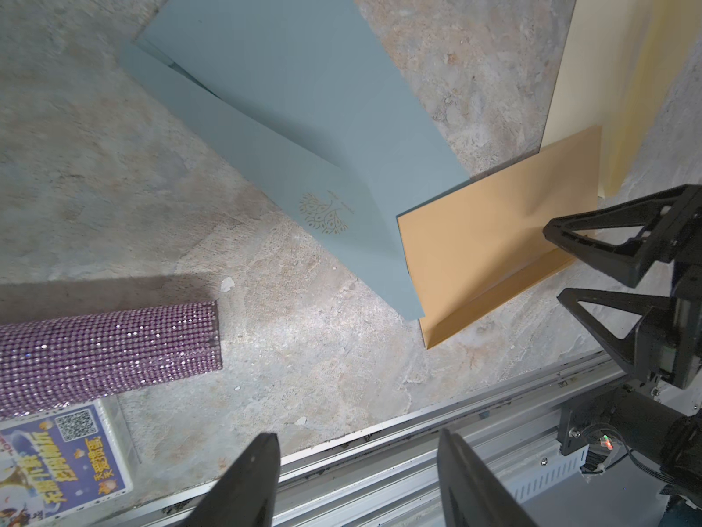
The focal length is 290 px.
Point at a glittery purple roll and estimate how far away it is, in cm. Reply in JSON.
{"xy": [34, 366], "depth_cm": 12.6}
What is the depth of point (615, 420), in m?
0.361
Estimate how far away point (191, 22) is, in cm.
13.8
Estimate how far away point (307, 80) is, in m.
0.164
